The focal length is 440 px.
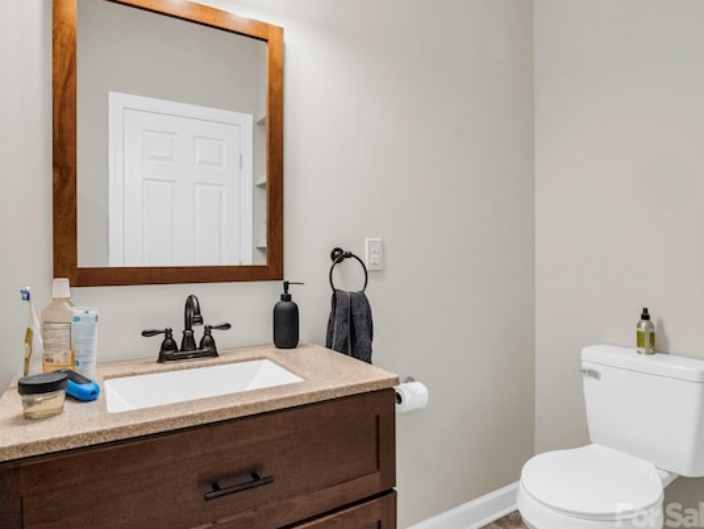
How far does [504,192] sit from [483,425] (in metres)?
1.08

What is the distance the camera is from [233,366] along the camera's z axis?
125cm

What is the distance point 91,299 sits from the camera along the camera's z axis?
1.19 metres

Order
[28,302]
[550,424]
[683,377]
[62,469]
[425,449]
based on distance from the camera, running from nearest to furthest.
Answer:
[62,469] < [28,302] < [683,377] < [425,449] < [550,424]

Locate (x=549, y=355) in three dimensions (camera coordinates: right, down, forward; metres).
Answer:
(0.95, 0.44, 2.21)

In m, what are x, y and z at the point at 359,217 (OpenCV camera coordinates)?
(0.03, -0.18, 1.68)

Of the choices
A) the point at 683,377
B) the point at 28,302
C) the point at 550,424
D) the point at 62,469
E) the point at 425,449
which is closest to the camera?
the point at 62,469

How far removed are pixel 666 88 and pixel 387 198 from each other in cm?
116

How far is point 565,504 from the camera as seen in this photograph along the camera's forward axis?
129 centimetres

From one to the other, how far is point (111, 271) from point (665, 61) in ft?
7.01

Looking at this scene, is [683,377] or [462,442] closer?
[683,377]

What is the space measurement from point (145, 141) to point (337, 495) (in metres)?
1.09

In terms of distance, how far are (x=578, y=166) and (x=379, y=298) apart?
1148mm

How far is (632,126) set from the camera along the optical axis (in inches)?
74.7

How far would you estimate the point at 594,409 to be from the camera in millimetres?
1808

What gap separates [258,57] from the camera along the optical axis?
4.75ft

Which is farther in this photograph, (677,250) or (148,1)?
(677,250)

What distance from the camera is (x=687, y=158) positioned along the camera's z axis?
1726 mm

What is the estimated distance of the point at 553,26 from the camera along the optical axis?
7.16ft

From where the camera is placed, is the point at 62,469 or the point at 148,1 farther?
the point at 148,1

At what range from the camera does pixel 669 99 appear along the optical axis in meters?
1.78

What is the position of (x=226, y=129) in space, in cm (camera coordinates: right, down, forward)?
(-40, -43, 140)

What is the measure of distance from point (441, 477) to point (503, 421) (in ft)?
1.43
